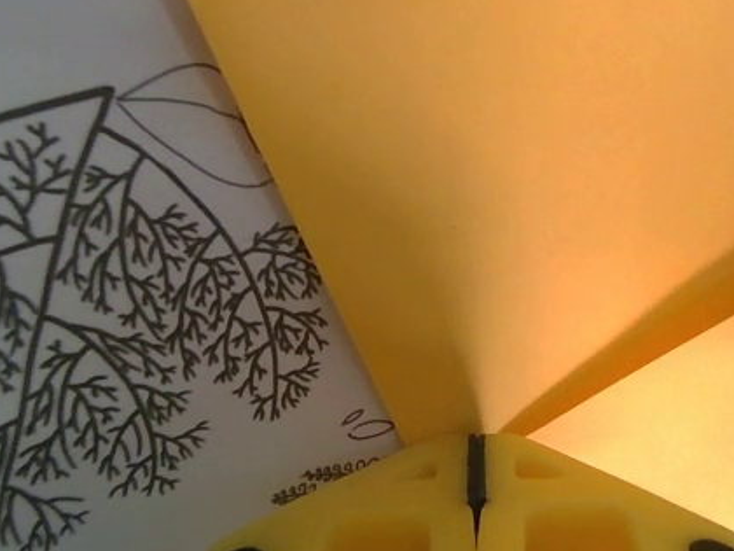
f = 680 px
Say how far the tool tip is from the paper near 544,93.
5.1 centimetres
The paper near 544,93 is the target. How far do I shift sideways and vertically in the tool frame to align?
right: 0.8 centimetres; up: 4.9 centimetres
